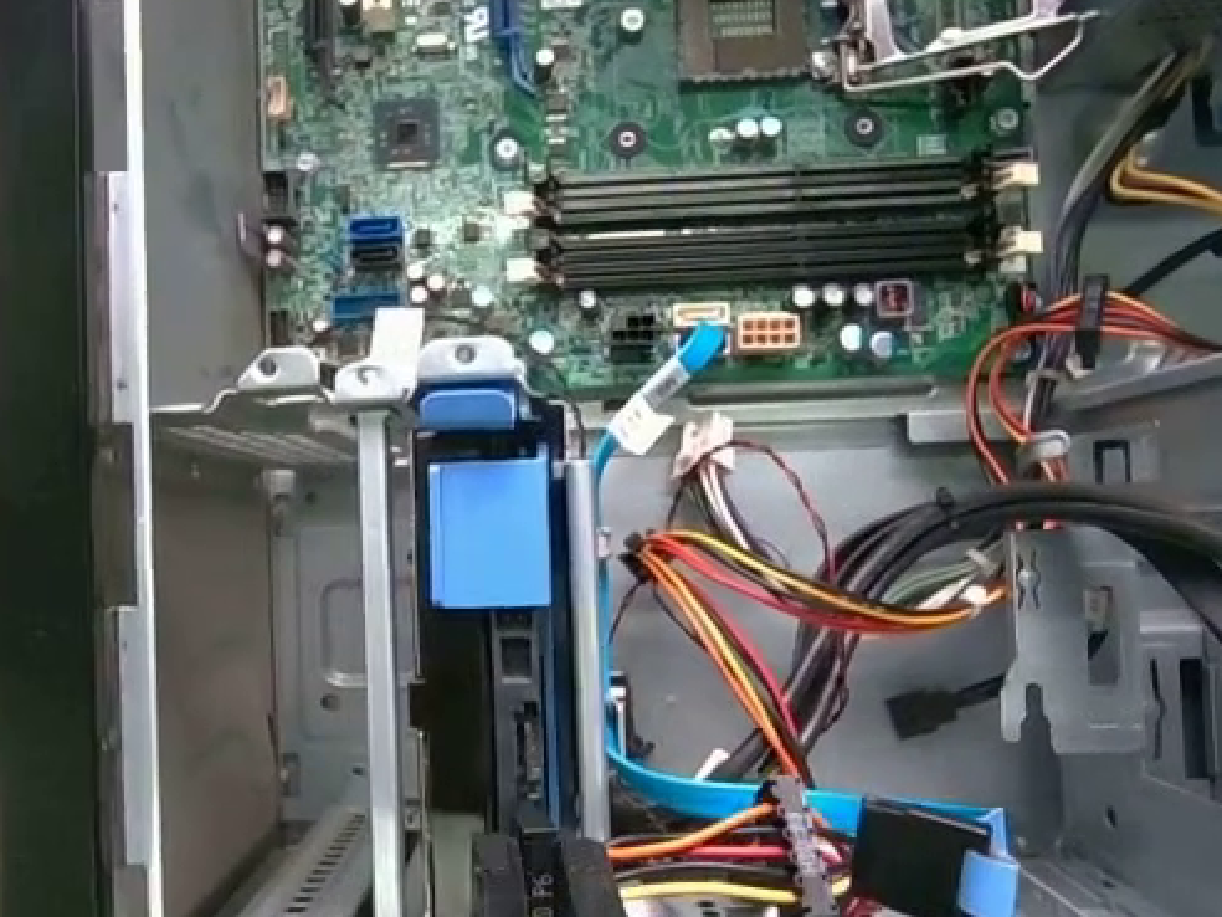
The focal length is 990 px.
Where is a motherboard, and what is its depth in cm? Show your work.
Position in the image: (570, 127)
Opposite edges: (264, 145), (1019, 145)
Apparent span = 1019 - 264 = 755 px
Real span ≈ 24.2 cm
Distance from the camera = focal length · real span / apparent span = 990 · 24.2 / 755 = 31.7 cm
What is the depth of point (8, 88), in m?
0.167
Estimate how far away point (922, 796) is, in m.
0.319
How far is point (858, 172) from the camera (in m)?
0.306
